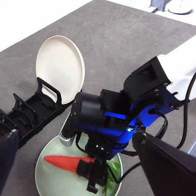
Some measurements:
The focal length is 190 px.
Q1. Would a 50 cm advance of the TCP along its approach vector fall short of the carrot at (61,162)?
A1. no

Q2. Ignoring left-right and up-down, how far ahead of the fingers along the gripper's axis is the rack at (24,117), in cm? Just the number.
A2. 37.3

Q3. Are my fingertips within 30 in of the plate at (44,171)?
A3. yes

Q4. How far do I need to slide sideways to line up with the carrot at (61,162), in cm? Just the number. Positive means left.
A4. 3.6

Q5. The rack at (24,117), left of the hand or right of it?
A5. left

